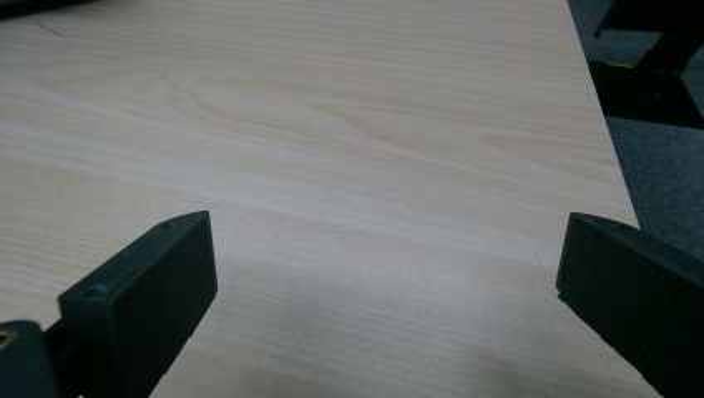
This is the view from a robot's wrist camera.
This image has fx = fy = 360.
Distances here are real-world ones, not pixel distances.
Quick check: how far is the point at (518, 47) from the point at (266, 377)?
Straight line: 279mm.
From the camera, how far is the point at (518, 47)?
Around 271mm.
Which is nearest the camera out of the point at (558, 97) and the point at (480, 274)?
That's the point at (480, 274).
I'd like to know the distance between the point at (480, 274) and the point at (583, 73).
My estimate is 190mm.
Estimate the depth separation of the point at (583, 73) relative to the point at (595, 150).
Close to 50mm.
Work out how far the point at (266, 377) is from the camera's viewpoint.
It's about 123mm away.
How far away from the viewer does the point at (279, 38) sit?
Close to 276mm.
